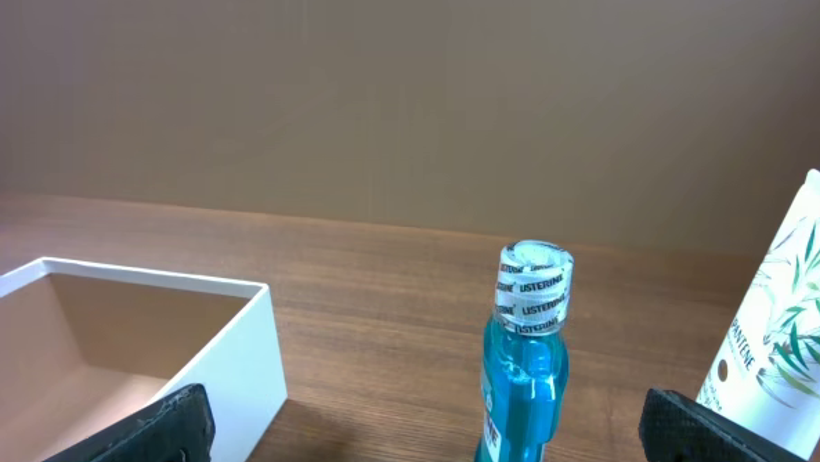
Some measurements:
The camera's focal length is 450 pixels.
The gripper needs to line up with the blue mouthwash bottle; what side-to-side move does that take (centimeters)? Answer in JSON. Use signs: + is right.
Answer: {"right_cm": 3.4}
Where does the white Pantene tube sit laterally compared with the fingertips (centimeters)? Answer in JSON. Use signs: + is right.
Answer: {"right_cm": 12.4}
